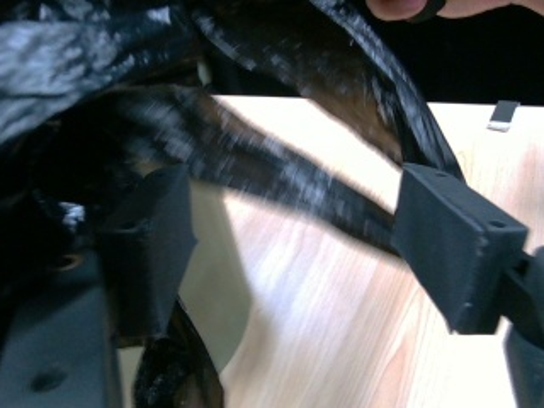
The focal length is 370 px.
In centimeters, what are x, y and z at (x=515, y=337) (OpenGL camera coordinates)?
(4.8, -2.7, -7.3)

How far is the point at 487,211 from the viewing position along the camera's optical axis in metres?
0.080

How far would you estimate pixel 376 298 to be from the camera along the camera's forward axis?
0.292 metres

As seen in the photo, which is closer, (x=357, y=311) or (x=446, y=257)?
(x=446, y=257)

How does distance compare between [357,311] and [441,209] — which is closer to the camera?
[441,209]

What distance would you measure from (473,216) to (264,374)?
0.227m

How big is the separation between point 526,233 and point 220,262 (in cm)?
20.0

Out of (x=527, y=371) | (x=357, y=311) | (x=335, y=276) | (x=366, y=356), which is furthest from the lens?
(x=335, y=276)

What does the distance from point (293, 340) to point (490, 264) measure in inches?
8.88

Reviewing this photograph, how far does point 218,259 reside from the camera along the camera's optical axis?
24.8 centimetres

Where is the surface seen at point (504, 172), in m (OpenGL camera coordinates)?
(0.229, 0.031, -0.362)

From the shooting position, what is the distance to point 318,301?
0.985ft

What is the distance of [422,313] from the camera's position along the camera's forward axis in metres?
0.274

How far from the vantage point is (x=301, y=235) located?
14.14 inches

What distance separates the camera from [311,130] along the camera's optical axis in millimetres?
495

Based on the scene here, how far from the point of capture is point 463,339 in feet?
0.834

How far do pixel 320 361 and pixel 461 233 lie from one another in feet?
0.698

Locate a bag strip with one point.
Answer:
(294,179)
